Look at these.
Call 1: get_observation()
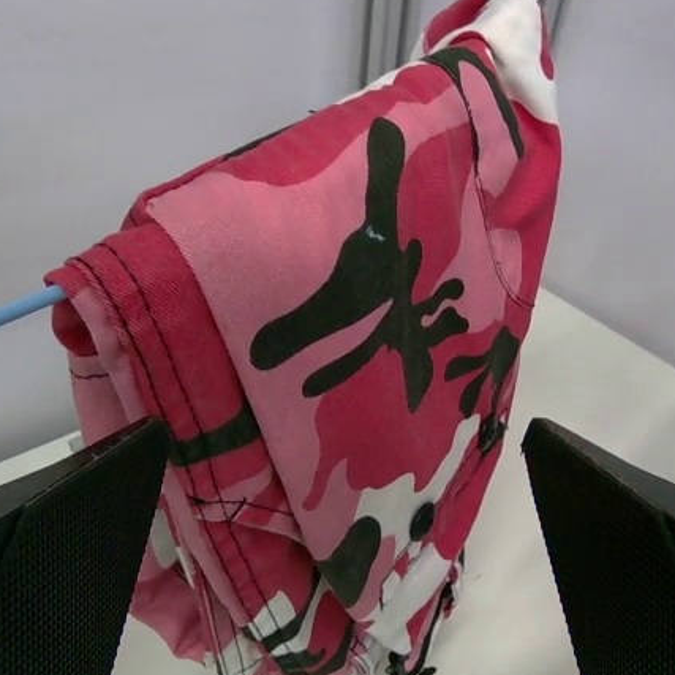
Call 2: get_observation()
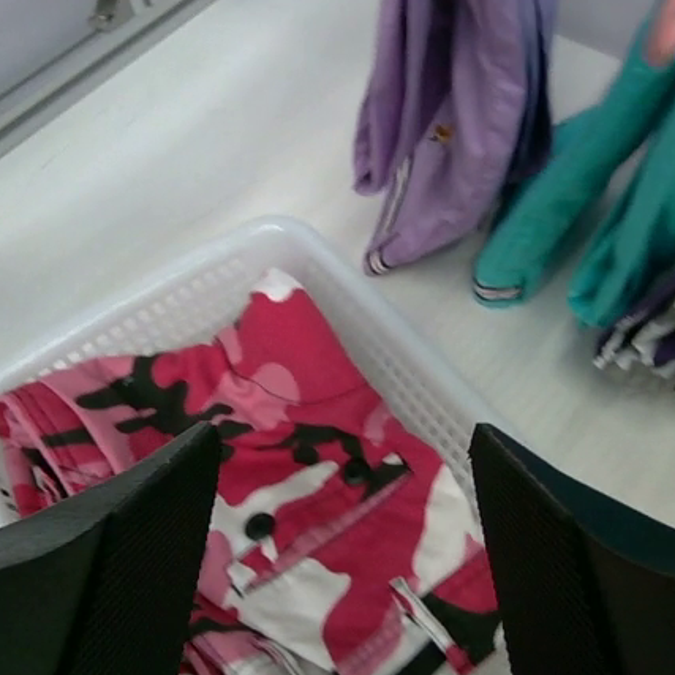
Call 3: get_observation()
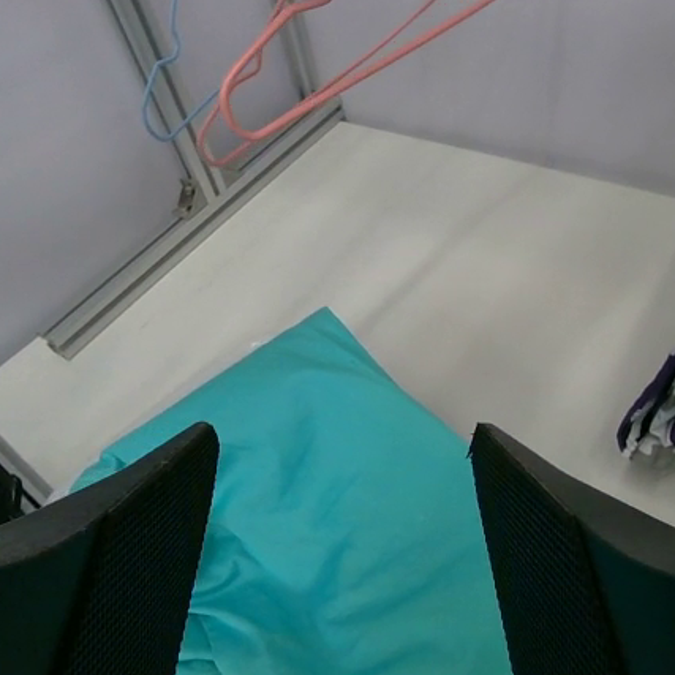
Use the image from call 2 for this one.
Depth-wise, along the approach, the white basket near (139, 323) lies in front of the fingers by 19.8 cm.
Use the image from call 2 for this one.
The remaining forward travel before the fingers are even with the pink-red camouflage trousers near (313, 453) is 12.9 cm.
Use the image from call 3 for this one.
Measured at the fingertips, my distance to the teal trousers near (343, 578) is 26.4 cm.
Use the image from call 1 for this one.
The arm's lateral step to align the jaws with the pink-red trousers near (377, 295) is 0.9 cm to the right.
